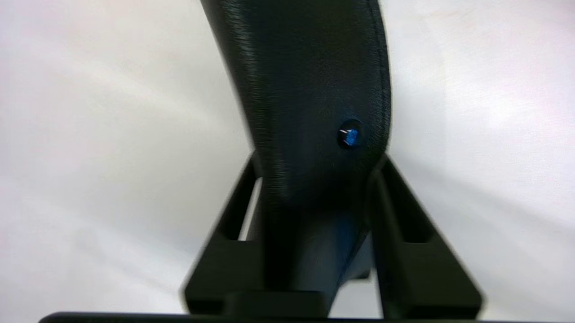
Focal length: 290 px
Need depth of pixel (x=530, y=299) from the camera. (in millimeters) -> about 158 millimeters
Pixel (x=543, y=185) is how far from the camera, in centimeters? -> about 14.7 centimeters
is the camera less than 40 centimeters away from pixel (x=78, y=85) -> yes
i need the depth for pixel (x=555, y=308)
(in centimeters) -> about 15.7 centimeters
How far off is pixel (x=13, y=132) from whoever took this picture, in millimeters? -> about 193 millimeters
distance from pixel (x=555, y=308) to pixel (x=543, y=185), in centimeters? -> about 6.9 centimeters
